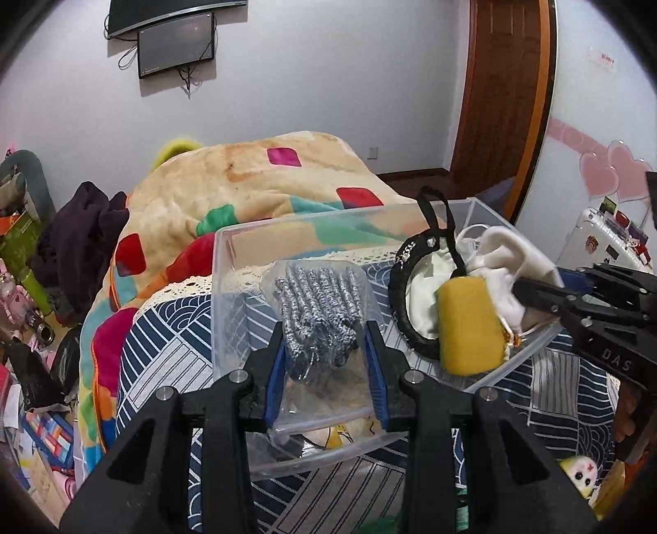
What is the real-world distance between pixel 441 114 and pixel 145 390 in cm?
234.8

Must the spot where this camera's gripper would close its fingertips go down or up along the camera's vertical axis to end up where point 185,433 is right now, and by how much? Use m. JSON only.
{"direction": "down", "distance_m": 0.018}

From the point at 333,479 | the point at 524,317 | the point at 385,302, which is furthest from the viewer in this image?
the point at 385,302

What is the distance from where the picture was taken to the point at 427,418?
5.8 cm

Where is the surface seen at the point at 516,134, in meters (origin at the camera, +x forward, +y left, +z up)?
(1.254, -1.346, 0.940)

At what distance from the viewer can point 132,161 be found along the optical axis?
973 millimetres

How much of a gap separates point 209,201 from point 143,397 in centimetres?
44.9

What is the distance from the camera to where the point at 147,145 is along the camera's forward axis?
972 millimetres

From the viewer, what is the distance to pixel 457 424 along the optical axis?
0.061 metres

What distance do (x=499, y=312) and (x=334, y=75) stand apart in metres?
1.582

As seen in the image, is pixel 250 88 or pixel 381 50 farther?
pixel 381 50

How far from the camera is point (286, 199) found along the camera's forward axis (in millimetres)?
456

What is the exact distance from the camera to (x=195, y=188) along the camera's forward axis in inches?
20.28

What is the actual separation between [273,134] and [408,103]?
103.6 centimetres

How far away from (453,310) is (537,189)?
1.278m

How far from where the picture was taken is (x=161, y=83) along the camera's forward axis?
0.801 metres

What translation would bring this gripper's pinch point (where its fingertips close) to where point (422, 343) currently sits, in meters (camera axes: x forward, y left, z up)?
(0.040, -0.069, -0.022)

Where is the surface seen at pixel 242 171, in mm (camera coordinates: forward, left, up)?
(555, 208, 225)

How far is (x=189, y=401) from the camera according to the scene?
0.065 m

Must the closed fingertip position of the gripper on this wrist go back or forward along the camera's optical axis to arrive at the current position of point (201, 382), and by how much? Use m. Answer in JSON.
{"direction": "forward", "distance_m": 0.022}

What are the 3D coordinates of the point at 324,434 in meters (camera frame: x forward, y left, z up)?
(0.120, 0.003, -0.095)

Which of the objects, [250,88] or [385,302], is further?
[250,88]

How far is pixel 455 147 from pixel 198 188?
2142 millimetres

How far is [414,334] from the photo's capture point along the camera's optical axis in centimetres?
17.6

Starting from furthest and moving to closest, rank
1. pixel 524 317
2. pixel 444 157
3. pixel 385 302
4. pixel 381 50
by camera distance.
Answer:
pixel 444 157 > pixel 381 50 > pixel 385 302 > pixel 524 317

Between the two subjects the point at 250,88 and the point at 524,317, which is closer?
the point at 524,317

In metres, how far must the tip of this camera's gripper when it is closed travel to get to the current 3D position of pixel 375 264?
0.141
